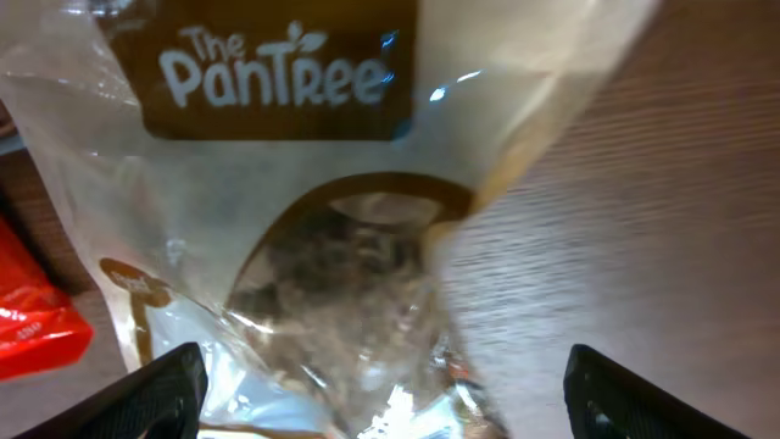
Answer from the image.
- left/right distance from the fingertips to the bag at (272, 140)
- Looks like 2.8 cm to the left.
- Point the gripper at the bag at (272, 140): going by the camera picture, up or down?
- Go up to aim at the bag at (272, 140).
